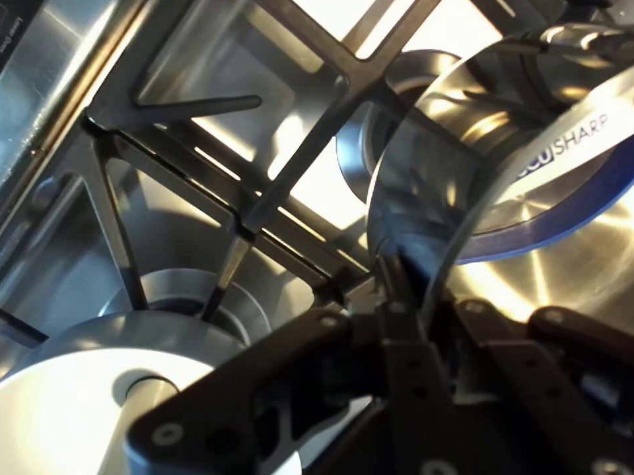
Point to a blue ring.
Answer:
(574,214)

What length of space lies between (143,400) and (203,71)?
213mm

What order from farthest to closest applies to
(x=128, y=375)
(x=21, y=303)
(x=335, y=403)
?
(x=21, y=303) > (x=128, y=375) > (x=335, y=403)

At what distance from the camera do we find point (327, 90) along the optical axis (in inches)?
13.18

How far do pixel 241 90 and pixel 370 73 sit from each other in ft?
0.34

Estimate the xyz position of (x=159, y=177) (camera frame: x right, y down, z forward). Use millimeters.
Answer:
(-95, -36, 292)

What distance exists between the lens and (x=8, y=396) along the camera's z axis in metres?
0.24

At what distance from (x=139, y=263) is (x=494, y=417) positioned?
32.2 cm

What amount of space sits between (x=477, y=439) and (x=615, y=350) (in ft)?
0.16

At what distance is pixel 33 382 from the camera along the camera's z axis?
10.36 inches

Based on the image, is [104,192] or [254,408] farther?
[104,192]

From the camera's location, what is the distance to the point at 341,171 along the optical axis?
35.7cm

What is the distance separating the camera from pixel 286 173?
27.7cm

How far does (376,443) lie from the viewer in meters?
0.08

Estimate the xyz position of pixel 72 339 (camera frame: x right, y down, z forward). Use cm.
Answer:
(-12.5, 5.2, 24.6)

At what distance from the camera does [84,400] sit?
0.992 ft

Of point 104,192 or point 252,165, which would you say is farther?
point 252,165

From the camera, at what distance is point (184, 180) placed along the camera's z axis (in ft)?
0.96
